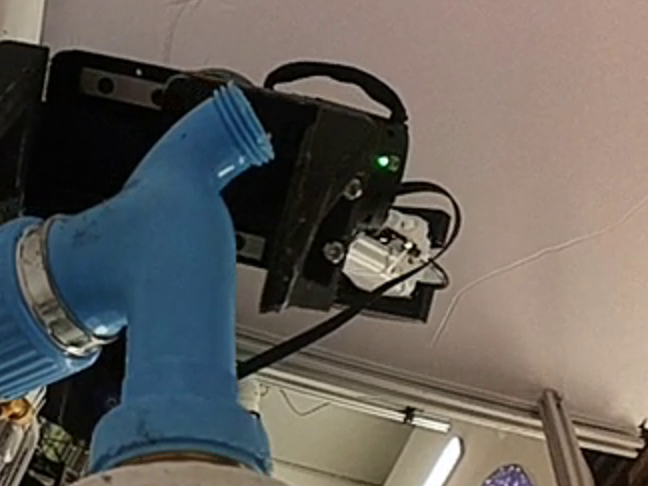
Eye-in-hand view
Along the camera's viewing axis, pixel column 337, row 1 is 693 mm out.
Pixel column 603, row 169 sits 760 mm from the camera.
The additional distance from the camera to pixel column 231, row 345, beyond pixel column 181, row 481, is 36 mm.
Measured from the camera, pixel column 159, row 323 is 113 mm away.
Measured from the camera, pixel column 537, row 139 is 749 mm away.
